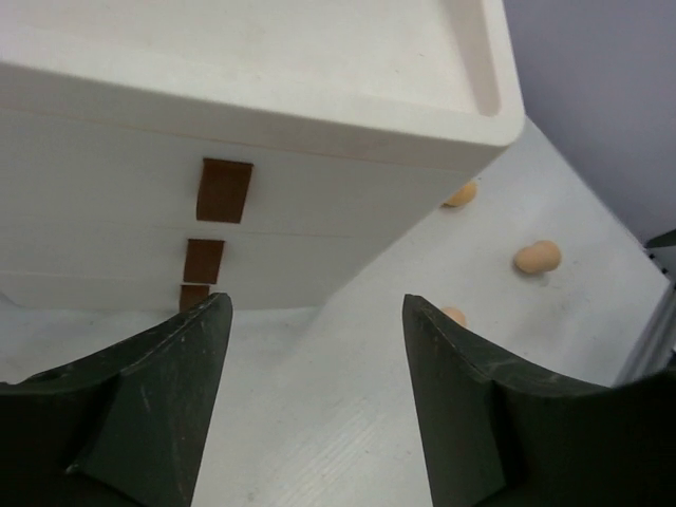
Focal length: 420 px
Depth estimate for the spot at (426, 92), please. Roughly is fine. ~20 cm
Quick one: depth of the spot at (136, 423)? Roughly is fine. ~8 cm
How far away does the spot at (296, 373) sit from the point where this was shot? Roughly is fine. ~36 cm
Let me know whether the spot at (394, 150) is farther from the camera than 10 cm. Yes
